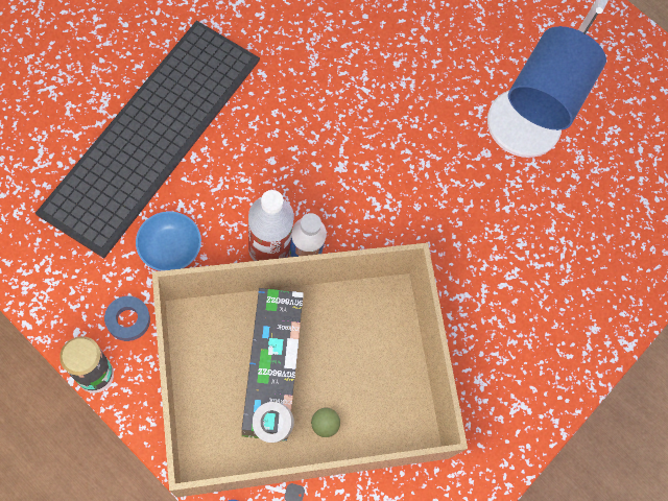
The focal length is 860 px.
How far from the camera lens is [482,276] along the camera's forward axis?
54.48 inches

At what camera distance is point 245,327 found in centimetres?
131.5

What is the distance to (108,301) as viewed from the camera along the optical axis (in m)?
1.312

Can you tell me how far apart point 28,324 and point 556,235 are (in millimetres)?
847

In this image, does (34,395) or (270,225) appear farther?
(34,395)

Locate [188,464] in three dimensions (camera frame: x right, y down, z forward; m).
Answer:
(-0.209, 0.308, 1.237)

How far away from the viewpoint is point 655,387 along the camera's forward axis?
6.679ft

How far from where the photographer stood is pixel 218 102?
143.0cm

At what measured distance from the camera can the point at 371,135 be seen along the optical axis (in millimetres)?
1452

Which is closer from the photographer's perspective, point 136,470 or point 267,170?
point 267,170

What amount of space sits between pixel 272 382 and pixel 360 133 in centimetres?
46.8

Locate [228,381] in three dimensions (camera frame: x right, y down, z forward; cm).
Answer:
(-15.8, 19.5, 128.4)

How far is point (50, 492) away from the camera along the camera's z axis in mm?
1829

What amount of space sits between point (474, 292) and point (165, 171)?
20.90 inches

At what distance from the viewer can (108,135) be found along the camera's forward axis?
1.388 m

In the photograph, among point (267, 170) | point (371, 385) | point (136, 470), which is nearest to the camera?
point (371, 385)

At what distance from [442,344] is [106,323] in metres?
0.496
